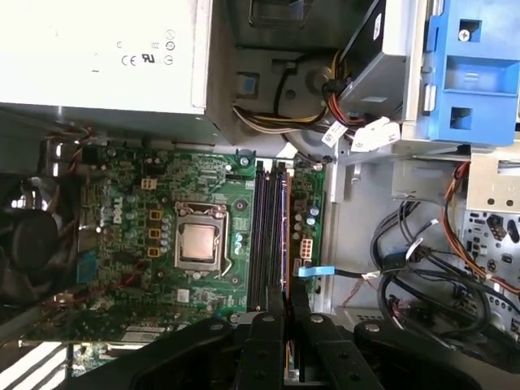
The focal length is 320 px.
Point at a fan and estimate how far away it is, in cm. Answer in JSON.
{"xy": [38, 241], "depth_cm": 22.5}
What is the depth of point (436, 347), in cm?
9.3
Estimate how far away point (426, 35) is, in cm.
16.6
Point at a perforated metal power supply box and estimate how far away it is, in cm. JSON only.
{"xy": [78, 60], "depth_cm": 17.2}
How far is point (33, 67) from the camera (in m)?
0.173
